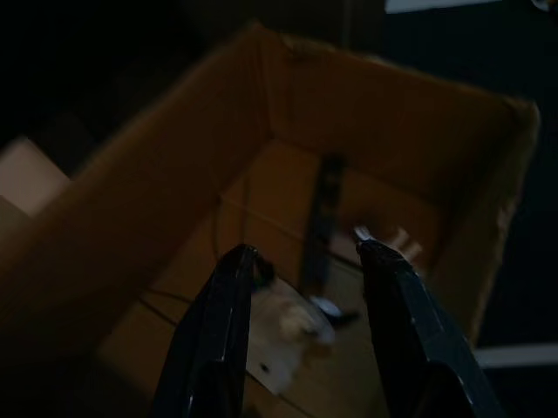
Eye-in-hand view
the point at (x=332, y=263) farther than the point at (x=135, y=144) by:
11 centimetres
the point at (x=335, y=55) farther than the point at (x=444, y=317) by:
29 centimetres
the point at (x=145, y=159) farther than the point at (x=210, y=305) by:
24 centimetres
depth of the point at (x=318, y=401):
34 centimetres
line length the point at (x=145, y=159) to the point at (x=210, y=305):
27 centimetres
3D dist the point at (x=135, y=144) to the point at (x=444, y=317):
29 centimetres
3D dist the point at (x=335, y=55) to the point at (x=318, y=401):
35 centimetres
